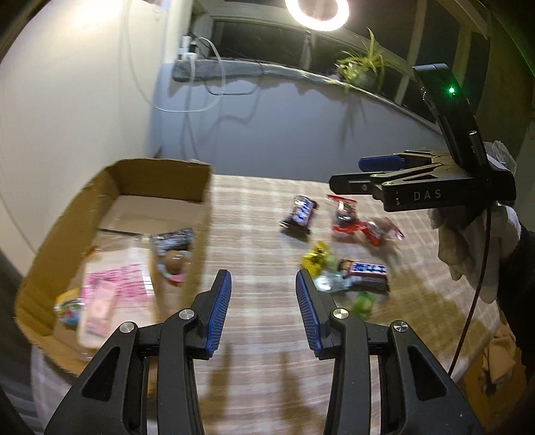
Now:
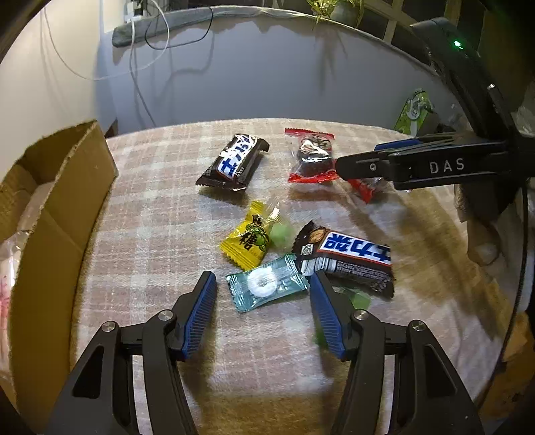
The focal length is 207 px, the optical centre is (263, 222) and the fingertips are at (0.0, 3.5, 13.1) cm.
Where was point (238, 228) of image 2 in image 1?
[308, 254]
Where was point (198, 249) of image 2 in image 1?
[285, 264]
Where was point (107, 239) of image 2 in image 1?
[219, 252]
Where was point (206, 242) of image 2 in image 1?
[289, 260]
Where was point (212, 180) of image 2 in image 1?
[290, 225]
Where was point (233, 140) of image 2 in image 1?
[296, 199]
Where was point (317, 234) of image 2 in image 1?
[346, 264]
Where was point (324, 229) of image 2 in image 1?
[349, 261]
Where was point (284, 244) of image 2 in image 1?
[332, 264]
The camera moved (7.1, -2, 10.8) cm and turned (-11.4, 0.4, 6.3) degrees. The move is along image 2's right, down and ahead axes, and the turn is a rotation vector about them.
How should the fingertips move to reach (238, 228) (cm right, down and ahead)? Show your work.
Match in image 1: (308, 254)
Lens distortion: small
Without the rotation = (308, 254) rotated by (11.4, -0.4, -6.3) degrees = (307, 208)
Shift in x = 307 - 238 = 69 px
Pixels from centre = 307 - 263 = 44 px
Depth = (focal length · move right - pixels from centre · move ahead) / shift = (207 · 7.1 - 44 · 10.8) / 69 = (1469.7 - 475.2) / 69 = 994.5 / 69 = 14.4 cm
Right of the camera = (x - centre x) · depth / focal length = (238 - 263) · 14.4 / 207 = -1.7 cm
Down from the camera = (y - centre y) · depth / focal length = (228 - 222) · 14.4 / 207 = 0.4 cm
Offset = (right, down, depth) - fingertips = (-1.7, 0.4, 14.4) - (0.0, 3.5, 13.1) = (-1.7, -3.1, 1.3) cm
Would closing now pinch that exact spot? no
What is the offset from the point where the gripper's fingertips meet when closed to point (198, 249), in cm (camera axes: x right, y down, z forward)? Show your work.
Match in image 1: (285, 264)
Lens distortion: small
Without the rotation = (285, 264) rotated by (11.4, -0.4, -6.3) degrees = (285, 220)
Shift in x = 285 - 198 = 87 px
Pixels from centre = 285 - 263 = 22 px
Depth = (focal length · move right - pixels from centre · move ahead) / shift = (207 · 7.1 - 22 · 10.8) / 87 = (1469.7 - 237.6) / 87 = 1232.1 / 87 = 14.2 cm
Right of the camera ≈ -4.7 cm
Down from the camera ≈ 1.9 cm
Offset = (right, down, depth) - fingertips = (-4.7, 1.9, 14.2) - (0.0, 3.5, 13.1) = (-4.7, -1.6, 1.1) cm
Would closing now pinch that exact spot? maybe
